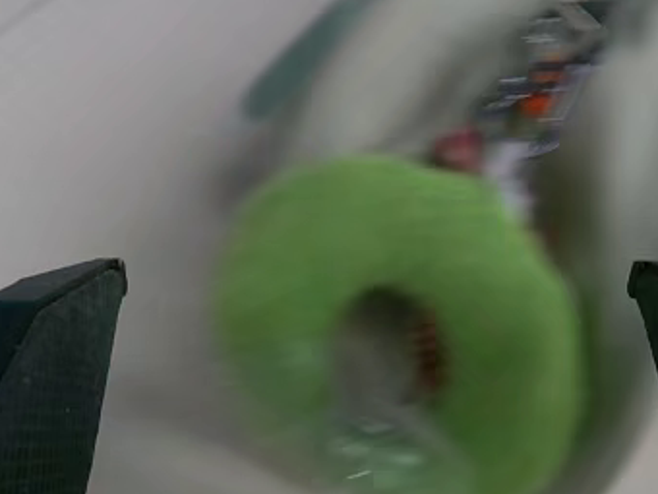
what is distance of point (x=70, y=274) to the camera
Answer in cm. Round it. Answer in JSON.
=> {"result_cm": 9}
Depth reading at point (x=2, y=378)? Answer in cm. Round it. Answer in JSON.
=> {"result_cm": 7}
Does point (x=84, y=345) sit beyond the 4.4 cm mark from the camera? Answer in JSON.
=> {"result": true}
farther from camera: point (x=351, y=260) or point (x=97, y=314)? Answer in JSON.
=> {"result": "point (x=351, y=260)"}
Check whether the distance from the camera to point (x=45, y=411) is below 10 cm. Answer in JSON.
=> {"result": true}
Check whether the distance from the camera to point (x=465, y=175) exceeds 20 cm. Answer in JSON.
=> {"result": false}
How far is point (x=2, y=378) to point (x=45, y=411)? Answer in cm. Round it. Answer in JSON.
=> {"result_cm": 1}
